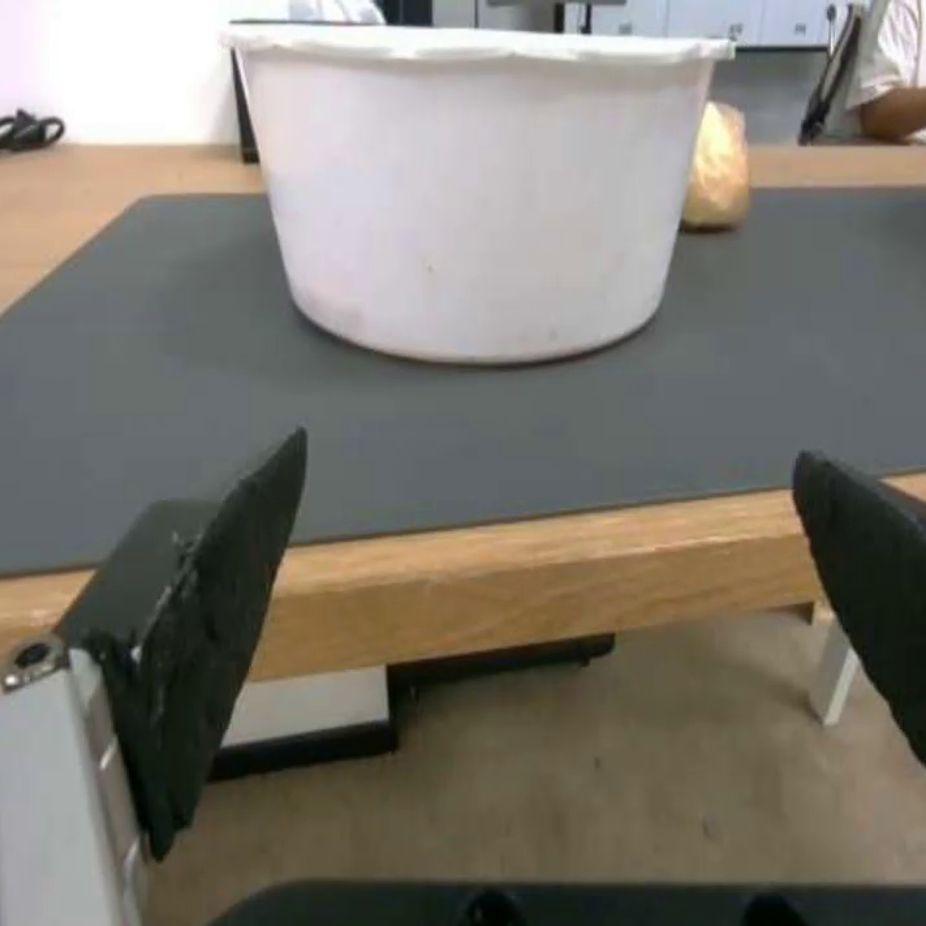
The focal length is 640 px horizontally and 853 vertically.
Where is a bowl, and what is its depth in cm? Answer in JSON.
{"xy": [473, 181], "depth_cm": 23.6}
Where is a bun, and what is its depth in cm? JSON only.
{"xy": [716, 166], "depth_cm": 44.8}
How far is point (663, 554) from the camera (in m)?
0.201
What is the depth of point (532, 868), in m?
0.976
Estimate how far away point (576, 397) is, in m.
0.268
